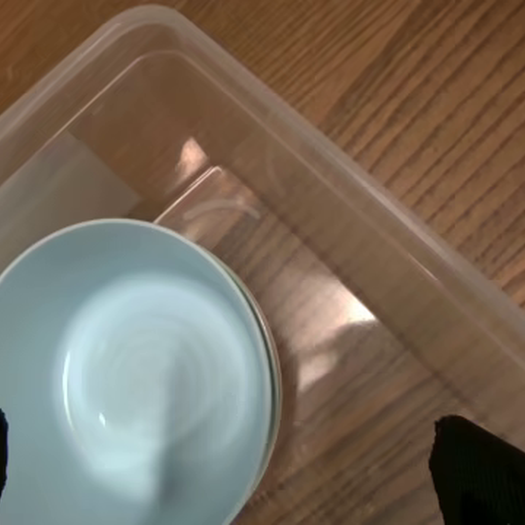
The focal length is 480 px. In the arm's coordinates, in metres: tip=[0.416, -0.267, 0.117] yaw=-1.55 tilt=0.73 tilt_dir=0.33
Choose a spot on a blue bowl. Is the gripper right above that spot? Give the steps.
Blue bowl: pixel (115, 358)
Spot straight below the gripper: (271, 410)
Gap right in the picture ≈ -0.077 m
Gap up in the picture ≈ 0.019 m
Picture right, in the arm's axes = (cos(yaw), sin(yaw)) = (cos(-1.55), sin(-1.55)) = (0.021, -1.000)
Picture up, in the arm's axes = (-sin(yaw), cos(yaw)) = (1.000, 0.021)
Move = gap right * picture right + gap up * picture up = -0.077 * (0.021, -1.000) + 0.019 * (1.000, 0.021) = (0.017, 0.077) m
Goal = tip + move = (0.416, -0.267) + (0.017, 0.077) = (0.433, -0.190) m
Distance to move = sqrt(0.017^2 + 0.077^2) = 0.079 m
Lined up (within 0.02 m)? 0.079 >= 0.02, so no
